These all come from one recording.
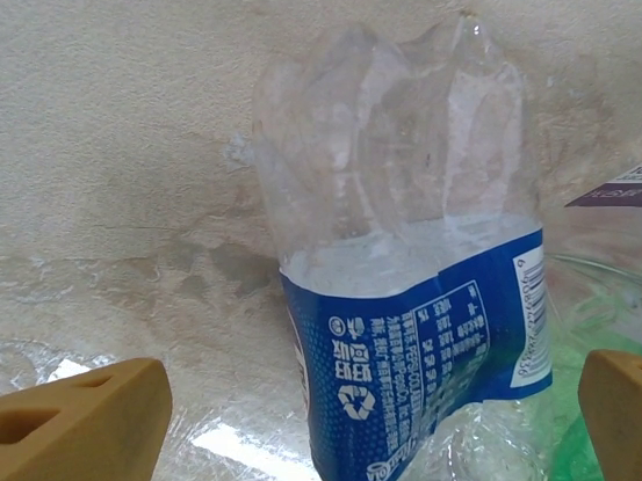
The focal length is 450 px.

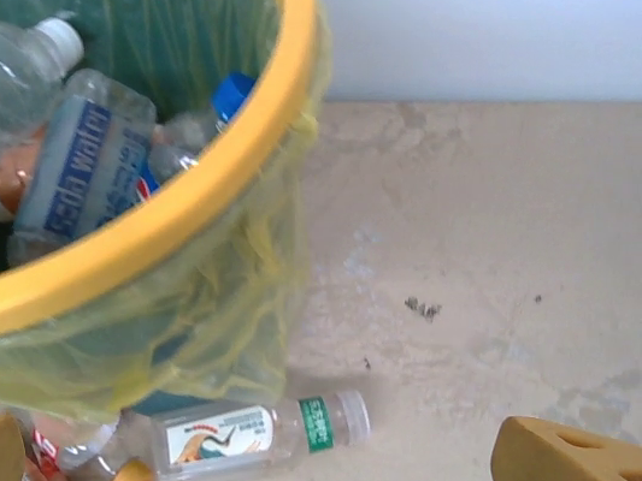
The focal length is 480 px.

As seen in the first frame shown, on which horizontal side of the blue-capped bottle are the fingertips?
Left
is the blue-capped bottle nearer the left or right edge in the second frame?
Left
